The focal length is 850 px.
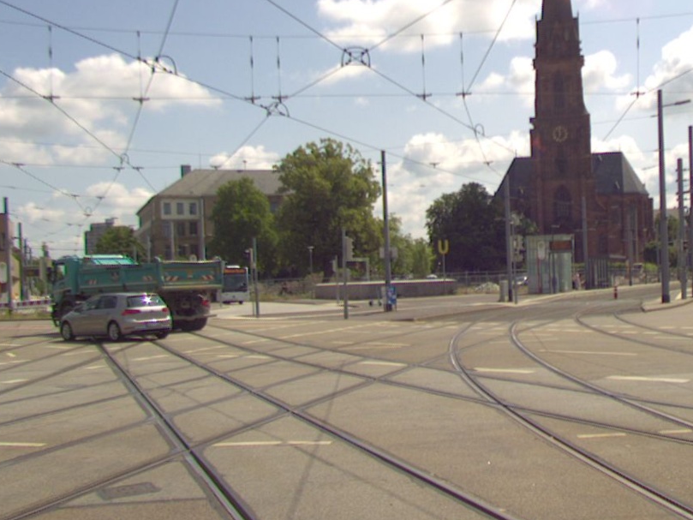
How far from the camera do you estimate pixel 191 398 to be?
1347cm

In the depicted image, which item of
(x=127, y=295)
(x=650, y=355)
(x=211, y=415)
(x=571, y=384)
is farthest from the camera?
(x=127, y=295)

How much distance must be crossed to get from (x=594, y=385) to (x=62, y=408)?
7.79 meters

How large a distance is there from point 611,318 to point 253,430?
1335 inches

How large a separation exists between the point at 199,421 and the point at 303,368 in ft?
25.1

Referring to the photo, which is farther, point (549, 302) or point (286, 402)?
point (549, 302)

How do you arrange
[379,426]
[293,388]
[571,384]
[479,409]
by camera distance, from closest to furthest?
[379,426] → [479,409] → [571,384] → [293,388]

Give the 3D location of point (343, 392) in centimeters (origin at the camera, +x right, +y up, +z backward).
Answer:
(-1, -197, -1311)

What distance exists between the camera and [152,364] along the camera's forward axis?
21829 millimetres

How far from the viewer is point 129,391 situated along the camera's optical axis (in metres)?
15.5

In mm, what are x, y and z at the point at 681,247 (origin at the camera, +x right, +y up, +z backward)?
(16990, 680, -41512)

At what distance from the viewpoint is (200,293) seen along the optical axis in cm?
2994

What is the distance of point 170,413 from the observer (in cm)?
1178

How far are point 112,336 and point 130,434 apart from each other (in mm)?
17109

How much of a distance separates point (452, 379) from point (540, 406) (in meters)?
4.11

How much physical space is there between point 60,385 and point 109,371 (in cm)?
362

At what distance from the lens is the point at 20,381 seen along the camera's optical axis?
1843cm

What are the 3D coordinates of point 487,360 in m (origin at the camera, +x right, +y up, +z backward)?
(3.03, -2.08, -17.96)

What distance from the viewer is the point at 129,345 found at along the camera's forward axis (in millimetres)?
25881

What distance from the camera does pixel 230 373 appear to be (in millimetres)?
17980

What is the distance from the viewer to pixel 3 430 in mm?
10966

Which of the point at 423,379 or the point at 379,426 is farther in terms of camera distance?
the point at 423,379

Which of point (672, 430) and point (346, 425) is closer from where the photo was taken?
point (672, 430)
